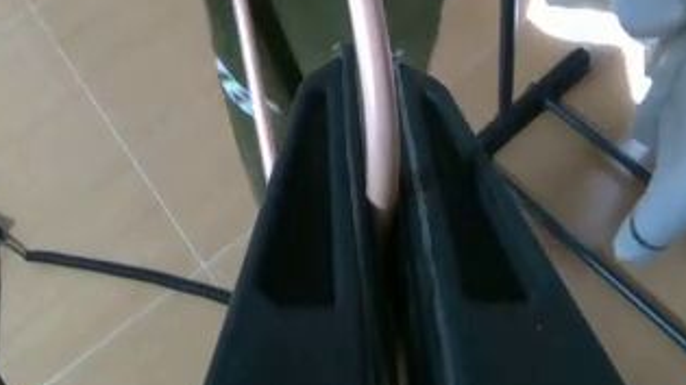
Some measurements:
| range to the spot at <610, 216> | 1048 mm |
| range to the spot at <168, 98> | 1362 mm |
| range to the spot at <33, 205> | 1324 mm |
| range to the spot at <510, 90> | 1097 mm |
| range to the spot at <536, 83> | 1136 mm |
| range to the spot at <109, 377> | 1147 mm |
